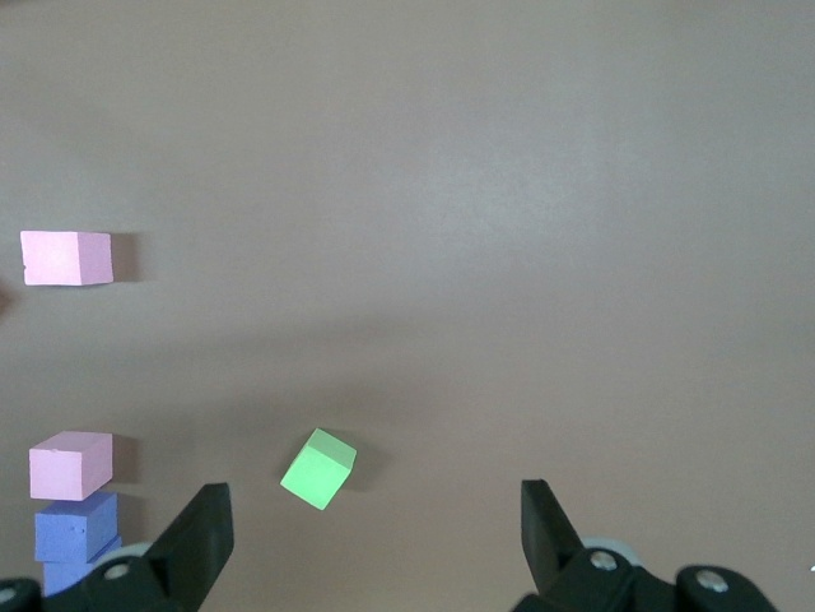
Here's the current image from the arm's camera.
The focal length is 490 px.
Question: I'd like to know the width of the green block located at (318, 472).
Answer: around 6.0 cm

Question: The purple block located at (71, 529) is how far from the camera?
Answer: around 56.9 cm

Question: Estimate how far from the lens the green block located at (318, 472) is.
Answer: around 56.0 cm

Question: How far is the green block located at (318, 472) from the pink block located at (71, 464)?
Answer: around 28.6 cm

